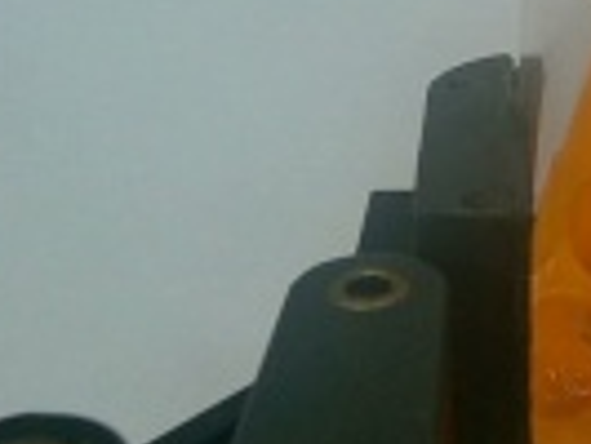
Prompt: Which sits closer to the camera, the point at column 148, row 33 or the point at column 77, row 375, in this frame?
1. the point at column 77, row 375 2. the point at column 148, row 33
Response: 1

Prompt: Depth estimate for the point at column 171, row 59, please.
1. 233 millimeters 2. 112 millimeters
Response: 1

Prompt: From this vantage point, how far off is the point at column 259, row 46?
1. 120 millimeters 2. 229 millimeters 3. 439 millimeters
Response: 2

